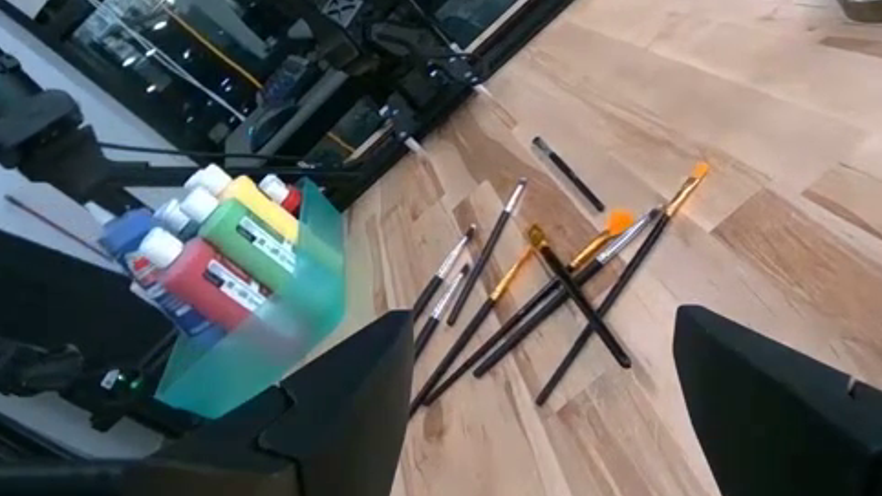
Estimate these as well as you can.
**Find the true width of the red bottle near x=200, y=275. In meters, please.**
0.048 m

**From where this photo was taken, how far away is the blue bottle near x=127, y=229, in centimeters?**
51.0 cm

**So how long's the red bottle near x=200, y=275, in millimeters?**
111 mm

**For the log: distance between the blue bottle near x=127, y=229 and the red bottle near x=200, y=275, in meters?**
0.078 m

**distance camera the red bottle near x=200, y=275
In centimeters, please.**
50.4 cm

